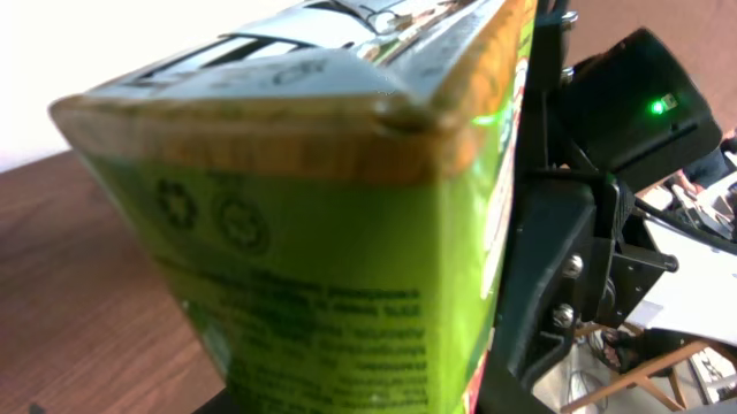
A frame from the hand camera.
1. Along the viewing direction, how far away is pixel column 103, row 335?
409 millimeters
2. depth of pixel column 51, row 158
522 millimeters
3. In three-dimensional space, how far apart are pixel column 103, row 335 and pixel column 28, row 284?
99 millimeters
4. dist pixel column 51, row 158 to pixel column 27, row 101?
94 millimeters
